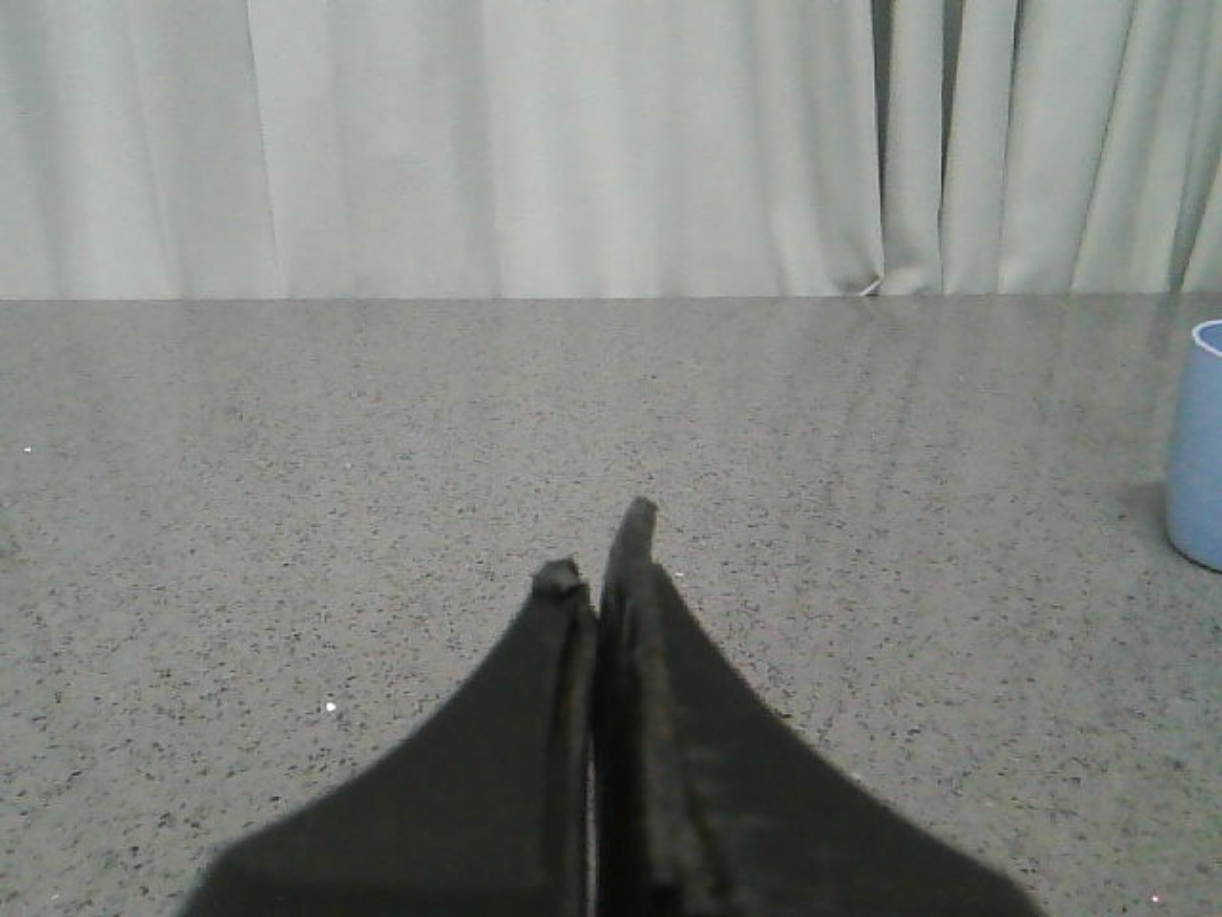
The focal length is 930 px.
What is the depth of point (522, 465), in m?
0.539
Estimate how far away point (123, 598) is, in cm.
41.8
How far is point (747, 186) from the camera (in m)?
0.804
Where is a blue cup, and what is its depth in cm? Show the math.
Location: (1194, 469)
Endpoints: (1194, 329), (1194, 558)
Apparent span = 558 − 329 = 229 px
Real span ≈ 11.0 cm
Depth = focal length × real span / apparent span = 930 × 11.0 / 229 = 44.7 cm
